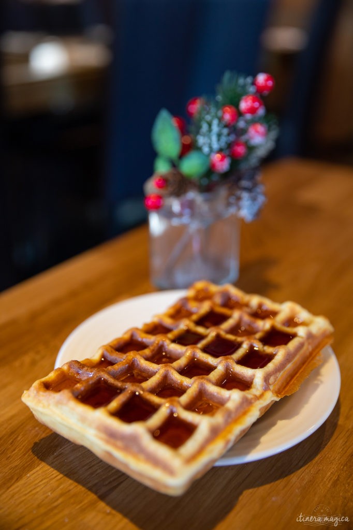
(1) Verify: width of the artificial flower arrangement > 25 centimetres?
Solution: No
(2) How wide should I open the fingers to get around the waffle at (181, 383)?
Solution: 9.7 centimetres
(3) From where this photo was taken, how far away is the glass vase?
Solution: 63.7 centimetres
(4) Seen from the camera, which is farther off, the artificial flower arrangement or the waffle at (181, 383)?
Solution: The artificial flower arrangement
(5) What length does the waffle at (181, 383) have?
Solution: 18.2 centimetres
